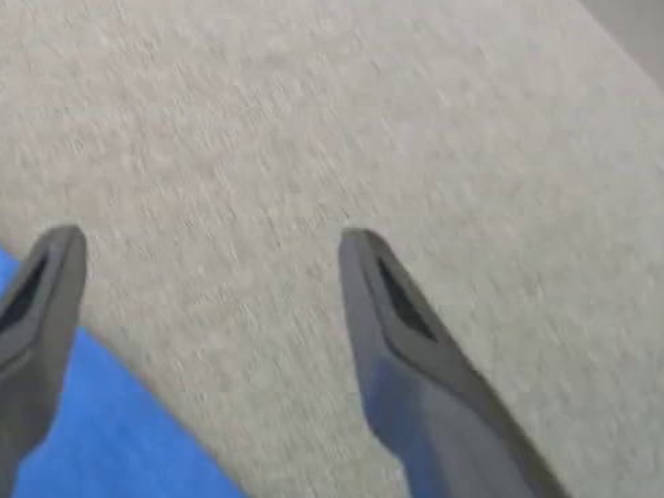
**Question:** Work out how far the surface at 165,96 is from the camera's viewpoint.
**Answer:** 9.5 inches

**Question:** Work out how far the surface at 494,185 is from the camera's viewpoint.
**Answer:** 9.6 inches

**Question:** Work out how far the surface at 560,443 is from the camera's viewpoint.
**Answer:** 8.4 inches

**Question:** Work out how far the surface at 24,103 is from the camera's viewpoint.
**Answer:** 9.2 inches

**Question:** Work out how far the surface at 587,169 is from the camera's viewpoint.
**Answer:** 10.1 inches

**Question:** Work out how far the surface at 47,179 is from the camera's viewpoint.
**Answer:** 8.7 inches

